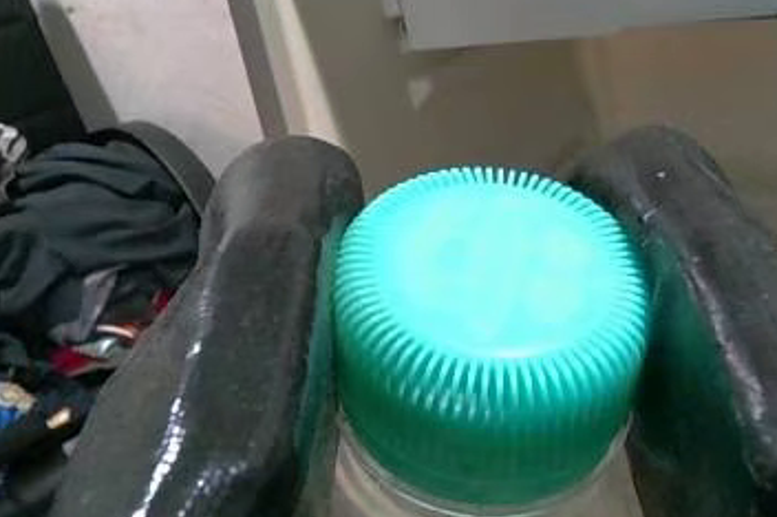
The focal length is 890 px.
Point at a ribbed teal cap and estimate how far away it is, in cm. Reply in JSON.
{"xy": [491, 288], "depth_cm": 7.7}
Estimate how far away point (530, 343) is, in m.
0.07
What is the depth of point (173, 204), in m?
1.03
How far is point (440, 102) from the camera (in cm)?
52.1
